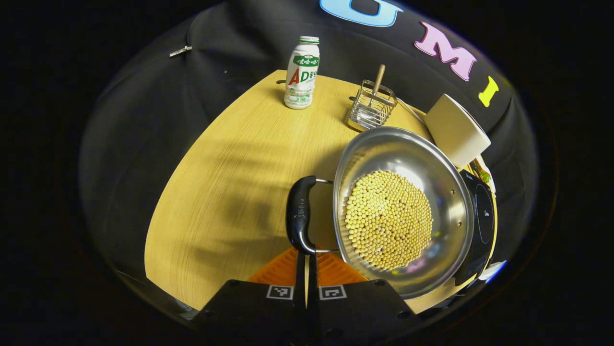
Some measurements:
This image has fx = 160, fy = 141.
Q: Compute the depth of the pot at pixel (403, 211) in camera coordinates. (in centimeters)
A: 22.0 centimeters
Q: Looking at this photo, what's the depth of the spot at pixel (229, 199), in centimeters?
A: 19.0 centimeters
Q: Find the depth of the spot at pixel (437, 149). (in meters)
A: 0.219 meters
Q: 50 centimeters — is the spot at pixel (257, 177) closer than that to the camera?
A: yep
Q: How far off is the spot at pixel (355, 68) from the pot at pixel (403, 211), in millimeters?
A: 622 millimeters
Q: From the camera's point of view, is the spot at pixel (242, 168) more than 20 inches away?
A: nope
